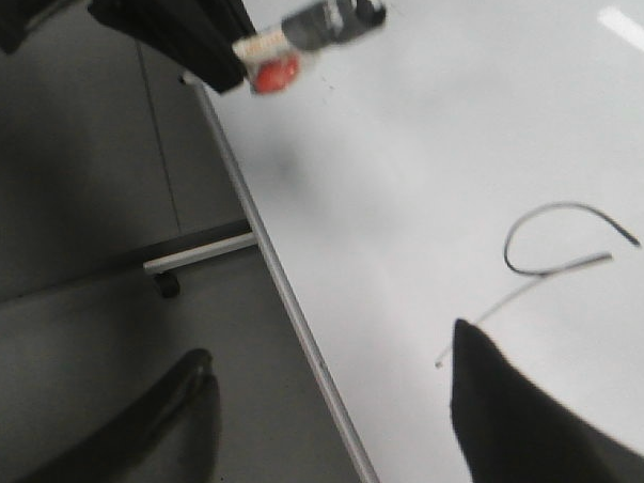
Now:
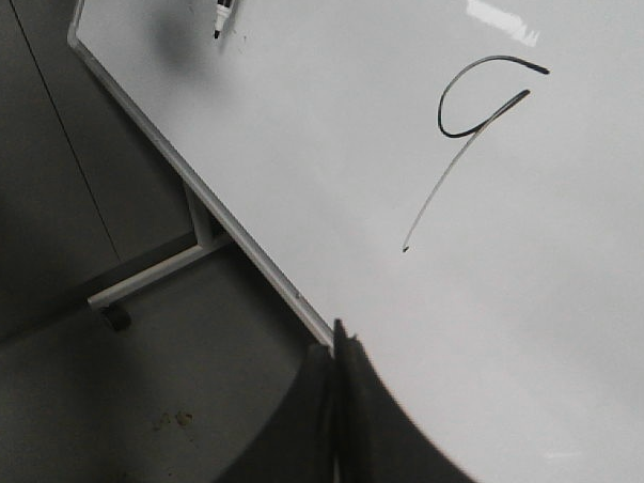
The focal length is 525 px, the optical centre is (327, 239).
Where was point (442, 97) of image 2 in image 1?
[514, 228]
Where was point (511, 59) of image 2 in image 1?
[600, 214]
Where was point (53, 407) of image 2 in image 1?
[93, 358]
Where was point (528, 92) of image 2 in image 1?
[609, 256]
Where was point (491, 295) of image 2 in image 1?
hidden
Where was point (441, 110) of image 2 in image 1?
[510, 242]
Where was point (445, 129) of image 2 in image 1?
[510, 262]
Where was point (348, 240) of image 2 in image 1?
[384, 332]
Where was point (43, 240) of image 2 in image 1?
[113, 204]
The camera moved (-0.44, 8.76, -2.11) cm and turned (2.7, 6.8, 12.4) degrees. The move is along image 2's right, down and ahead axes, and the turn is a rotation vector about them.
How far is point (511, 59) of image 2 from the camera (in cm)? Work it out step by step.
In image 1: (600, 214)
Lens distortion: small
Without the rotation = (600, 214) rotated by (-2.7, -6.8, -12.4) degrees = (516, 191)
Disparity in y = 191 - 59 = 132 px
Pixels from centre = 191 - 239 = -48 px
Depth = (focal length × move down - pixels from centre × move ahead) / disparity = (525 × 8.76 - (-48) × (-2.11)) / 132 = (4599 - 101.28) / 132 = 4497.72 / 132 = 34.1 cm
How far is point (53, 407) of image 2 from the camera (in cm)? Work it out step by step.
In image 1: (93, 358)
Lens distortion: small
Without the rotation = (93, 358) rotated by (-2.7, -6.8, -12.4) degrees = (47, 451)
Disparity in y = 451 - 407 = 44 px
Pixels from centre = 451 - 239 = 212 px
Depth = (focal length × move down - pixels from centre × move ahead) / disparity = (525 × 8.76 - 212 × (-2.11)) / 44 = (4599 - (-447.32)) / 44 = 5046.32 / 44 = 114.7 cm
